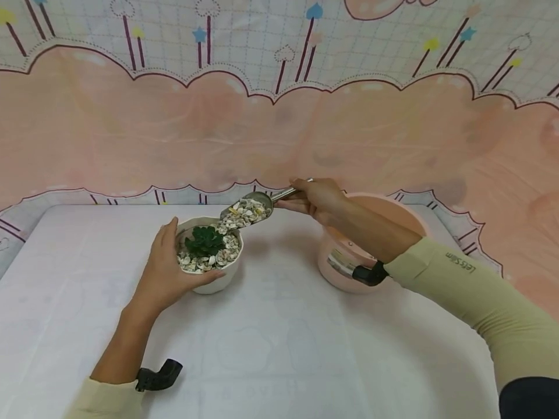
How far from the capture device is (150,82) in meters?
0.441

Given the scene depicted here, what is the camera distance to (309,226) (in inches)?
27.32

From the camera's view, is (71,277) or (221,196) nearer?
(71,277)

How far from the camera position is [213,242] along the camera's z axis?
0.477 metres

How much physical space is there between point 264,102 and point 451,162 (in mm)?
477

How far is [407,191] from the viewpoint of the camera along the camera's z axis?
2.538 feet

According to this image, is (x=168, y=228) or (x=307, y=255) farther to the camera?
(x=307, y=255)

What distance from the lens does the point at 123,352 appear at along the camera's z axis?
34.4 cm

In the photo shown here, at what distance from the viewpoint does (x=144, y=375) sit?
1.236ft

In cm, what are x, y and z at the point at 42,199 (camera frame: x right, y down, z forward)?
(-53.6, -2.6, 59.4)

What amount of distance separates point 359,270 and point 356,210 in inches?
4.43

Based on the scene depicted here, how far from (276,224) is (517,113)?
534 millimetres

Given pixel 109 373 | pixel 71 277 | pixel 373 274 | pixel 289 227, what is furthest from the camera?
pixel 289 227

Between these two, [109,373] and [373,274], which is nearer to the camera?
[109,373]

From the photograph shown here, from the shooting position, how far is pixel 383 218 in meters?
0.400

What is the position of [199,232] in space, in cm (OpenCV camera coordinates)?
(-13.7, 4.3, 46.8)

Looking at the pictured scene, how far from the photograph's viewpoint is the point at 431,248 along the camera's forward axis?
373 mm

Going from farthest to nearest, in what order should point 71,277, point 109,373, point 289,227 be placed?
point 289,227 > point 71,277 > point 109,373

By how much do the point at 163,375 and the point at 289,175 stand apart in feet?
1.597

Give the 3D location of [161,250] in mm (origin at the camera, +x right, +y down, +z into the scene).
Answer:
(-182, 70, 419)

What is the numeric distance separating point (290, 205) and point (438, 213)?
1.636 ft

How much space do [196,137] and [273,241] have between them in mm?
304

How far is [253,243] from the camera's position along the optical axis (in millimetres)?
645
